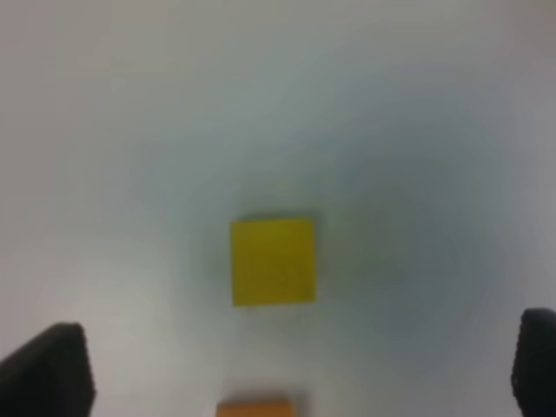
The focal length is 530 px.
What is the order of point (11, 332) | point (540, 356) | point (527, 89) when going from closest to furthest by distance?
point (540, 356), point (11, 332), point (527, 89)

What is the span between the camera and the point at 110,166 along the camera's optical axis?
0.288m

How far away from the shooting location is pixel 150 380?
27.7 centimetres

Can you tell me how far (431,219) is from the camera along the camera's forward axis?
30.1cm

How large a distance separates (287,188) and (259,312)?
70mm

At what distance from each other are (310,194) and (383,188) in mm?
42

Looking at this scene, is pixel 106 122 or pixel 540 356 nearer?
pixel 540 356

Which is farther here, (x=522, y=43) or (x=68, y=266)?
(x=522, y=43)

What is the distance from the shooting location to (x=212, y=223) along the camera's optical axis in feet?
0.949

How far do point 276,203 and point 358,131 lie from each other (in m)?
0.063

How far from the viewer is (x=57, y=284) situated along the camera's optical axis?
277 millimetres

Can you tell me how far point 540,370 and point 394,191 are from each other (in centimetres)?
19.8

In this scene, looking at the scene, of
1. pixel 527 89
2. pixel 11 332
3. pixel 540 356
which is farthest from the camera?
pixel 527 89

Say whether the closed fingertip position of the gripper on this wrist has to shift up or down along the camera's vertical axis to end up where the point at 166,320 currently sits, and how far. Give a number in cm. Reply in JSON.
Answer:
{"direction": "down", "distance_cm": 2.9}

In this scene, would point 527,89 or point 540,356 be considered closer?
point 540,356

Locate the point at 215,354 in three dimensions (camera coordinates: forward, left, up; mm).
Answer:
(281, 34, -77)

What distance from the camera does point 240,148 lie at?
296 mm

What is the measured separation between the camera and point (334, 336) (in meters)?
0.288

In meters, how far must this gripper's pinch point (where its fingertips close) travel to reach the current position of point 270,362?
0.172

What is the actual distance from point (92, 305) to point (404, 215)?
0.577 ft

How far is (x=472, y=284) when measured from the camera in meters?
0.299

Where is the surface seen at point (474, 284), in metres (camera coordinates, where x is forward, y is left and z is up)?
(0.299, -0.109, -0.042)

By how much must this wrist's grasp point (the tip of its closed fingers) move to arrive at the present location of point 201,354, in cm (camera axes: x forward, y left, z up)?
(16.0, 4.4, -4.7)

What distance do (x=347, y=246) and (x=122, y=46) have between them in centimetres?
16.8

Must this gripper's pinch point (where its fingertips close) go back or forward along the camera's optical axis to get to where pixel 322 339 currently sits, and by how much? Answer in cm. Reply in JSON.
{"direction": "forward", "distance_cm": 16.7}

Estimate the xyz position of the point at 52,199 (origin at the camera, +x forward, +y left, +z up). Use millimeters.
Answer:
(282, 120, 5)

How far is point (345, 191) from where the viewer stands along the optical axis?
0.298 m
